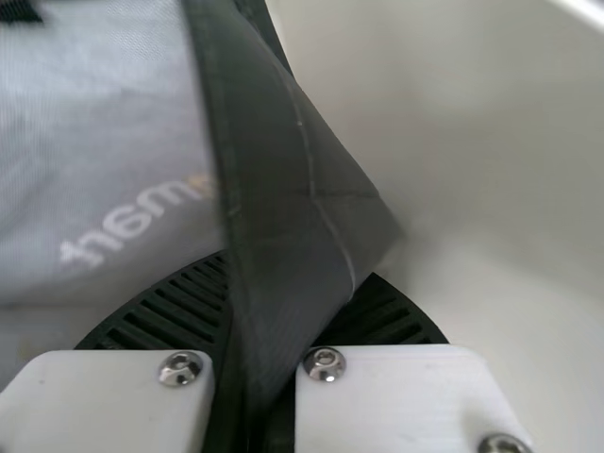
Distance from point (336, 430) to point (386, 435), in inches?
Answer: 0.3 in
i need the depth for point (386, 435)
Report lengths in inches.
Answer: 2.2 in
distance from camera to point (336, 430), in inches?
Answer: 2.3 in
